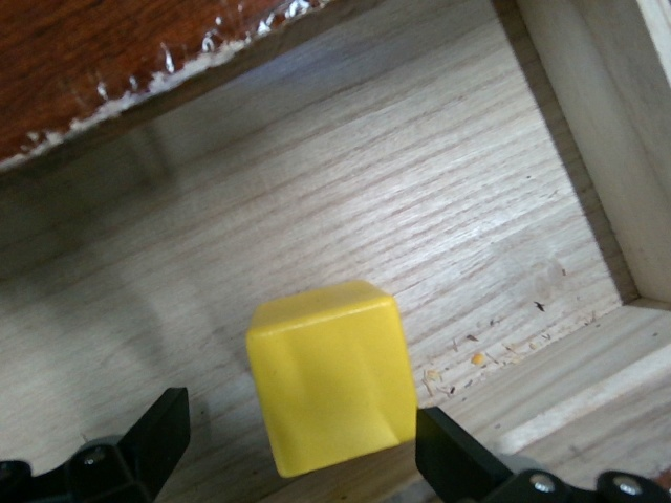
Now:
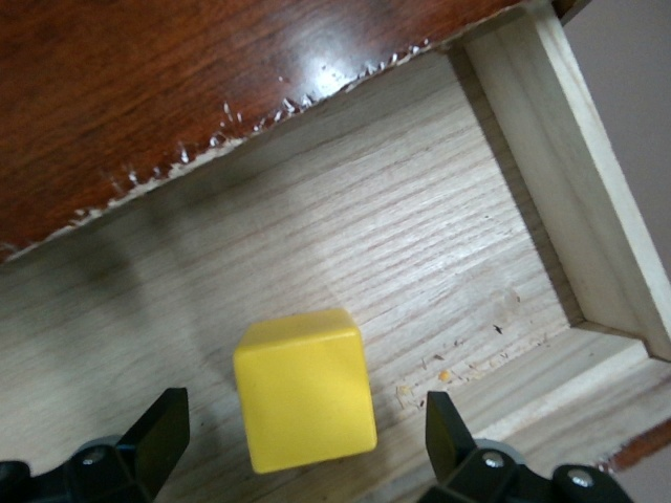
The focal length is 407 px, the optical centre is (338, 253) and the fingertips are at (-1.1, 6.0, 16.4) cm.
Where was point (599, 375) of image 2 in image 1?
[666, 358]
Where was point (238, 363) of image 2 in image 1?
[252, 347]
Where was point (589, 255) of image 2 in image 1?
[655, 217]
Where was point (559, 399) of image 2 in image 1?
[619, 386]
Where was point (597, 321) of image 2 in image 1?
[655, 297]
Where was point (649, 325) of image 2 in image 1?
out of view
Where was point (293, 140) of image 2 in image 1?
[305, 88]
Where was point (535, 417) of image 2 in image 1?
[591, 406]
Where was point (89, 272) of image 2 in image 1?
[74, 240]
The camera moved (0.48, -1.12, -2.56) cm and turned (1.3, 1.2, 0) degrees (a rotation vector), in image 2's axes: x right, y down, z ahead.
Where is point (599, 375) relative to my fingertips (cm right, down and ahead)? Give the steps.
In image 1: (666, 358)
Lens distortion: small
Corrected for the turn = (666, 358) rotated by (-1.3, -1.2, 0) degrees = (654, 366)
Shift in x = 654 − 599 = 55 px
Pixels from centre = 654 − 338 = 316 px
Depth = (focal length × move right − pixels from centre × move ahead) ÷ shift = (407 × 0.48 − 316 × (-2.56)) ÷ 55 = (195.36 − (-808.96)) ÷ 55 = 1004.32 ÷ 55 = 18.3 cm
Right of the camera ≈ 11.9 cm
Down from the camera ≈ 5.6 cm
From the fingertips = (right, down, depth) − fingertips = (11.9, 5.6, 18.3) − (-1.1, 6.0, 16.4) = (13.0, -0.4, 1.9) cm
Between the fingers? no
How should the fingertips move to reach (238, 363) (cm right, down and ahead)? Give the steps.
In image 1: (252, 347)
Lens distortion: small
Corrected for the turn = (252, 347) rotated by (-1.3, -1.2, 0) degrees = (243, 357)
Shift in y = 357 − 363 = -6 px, too small to triangulate
Depth by eye ≈ 15.3 cm
Right of the camera = (x − centre x) × depth ÷ focal length = (238 − 338) × 15.3 ÷ 407 = -3.8 cm
Down from the camera = (y − centre y) × depth ÷ focal length = (363 − 253) × 15.3 ÷ 407 = 4.1 cm
From the fingertips = (right, down, depth) − fingertips = (-3.8, 4.1, 15.3) − (-1.1, 6.0, 16.4) = (-2.7, -1.9, -1.1) cm
Between the fingers? no
